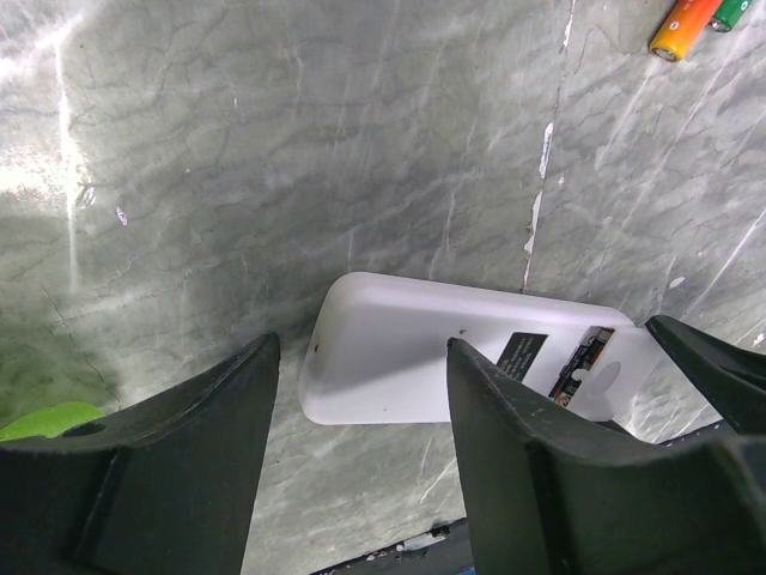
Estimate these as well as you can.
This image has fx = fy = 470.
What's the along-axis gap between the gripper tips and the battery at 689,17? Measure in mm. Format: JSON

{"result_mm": 63}

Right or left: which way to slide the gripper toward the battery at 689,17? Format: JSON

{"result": "right"}

